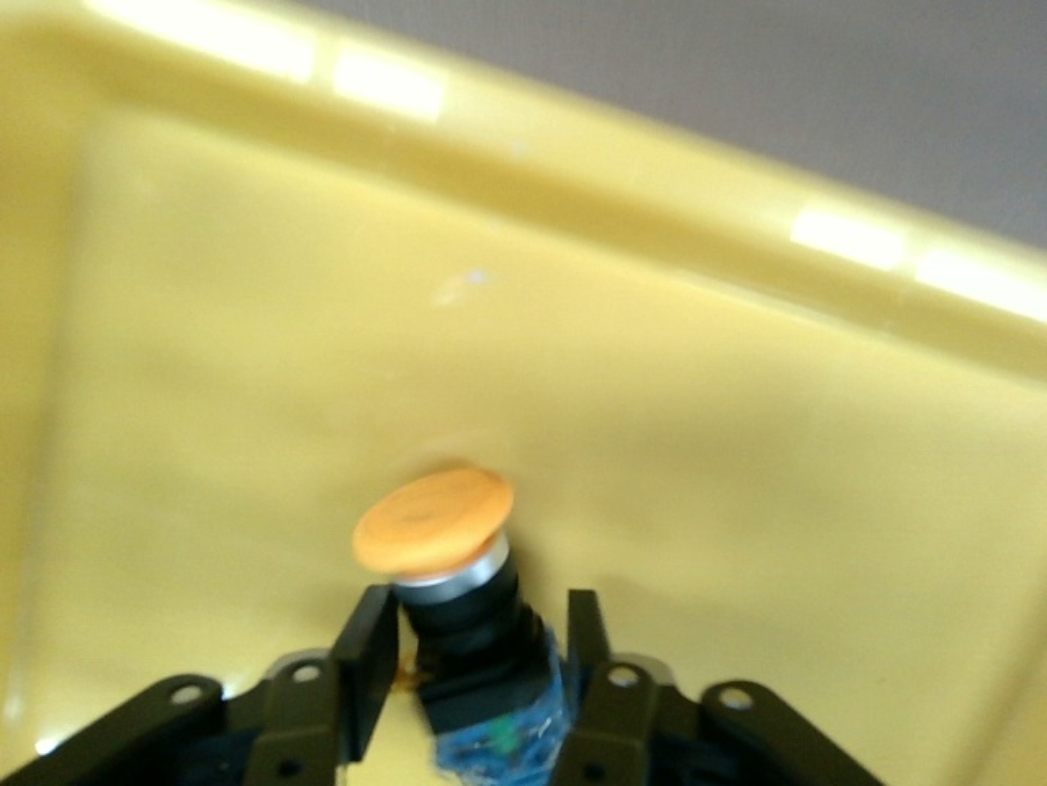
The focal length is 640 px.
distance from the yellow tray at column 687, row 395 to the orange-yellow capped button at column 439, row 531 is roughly 7 cm
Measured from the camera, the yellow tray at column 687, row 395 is 16 cm away.
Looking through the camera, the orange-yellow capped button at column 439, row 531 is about 14 cm away.
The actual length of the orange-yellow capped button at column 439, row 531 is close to 4 cm.
